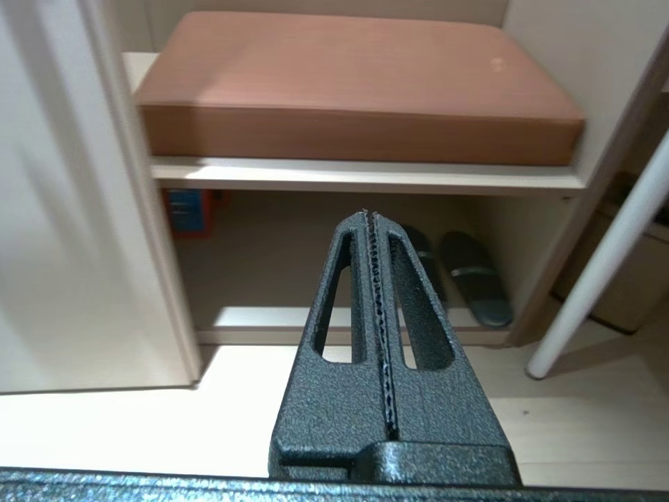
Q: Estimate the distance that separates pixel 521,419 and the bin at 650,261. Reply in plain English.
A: My estimate is 16 inches.
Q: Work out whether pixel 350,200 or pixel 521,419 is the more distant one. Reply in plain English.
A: Farther: pixel 350,200
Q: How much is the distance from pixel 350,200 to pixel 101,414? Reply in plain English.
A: roughly 30 inches
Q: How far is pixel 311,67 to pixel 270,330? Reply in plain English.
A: ~20 inches
